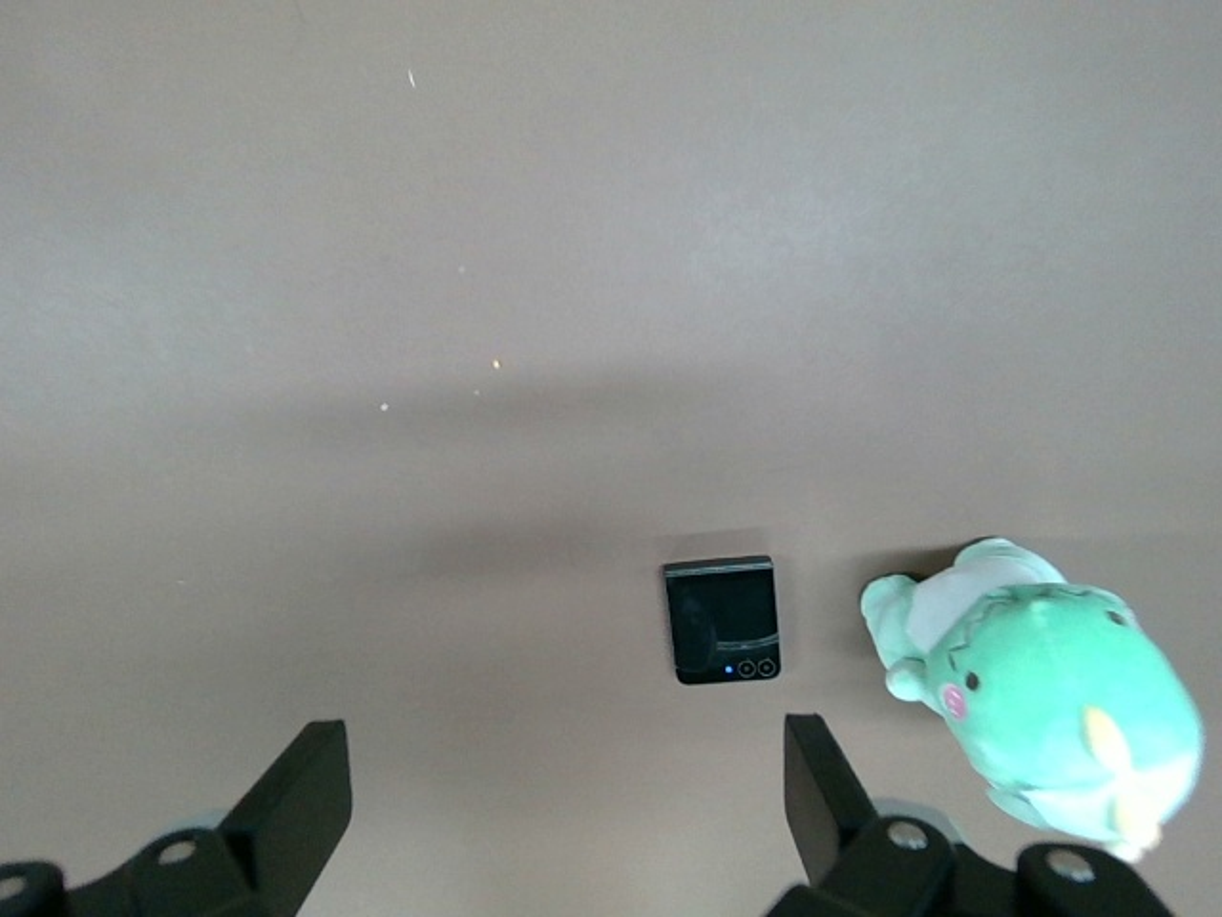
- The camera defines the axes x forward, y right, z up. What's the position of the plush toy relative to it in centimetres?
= (30.5, 18.8, -10.3)
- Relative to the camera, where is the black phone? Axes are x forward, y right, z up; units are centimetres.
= (48.9, 6.8, -9.2)
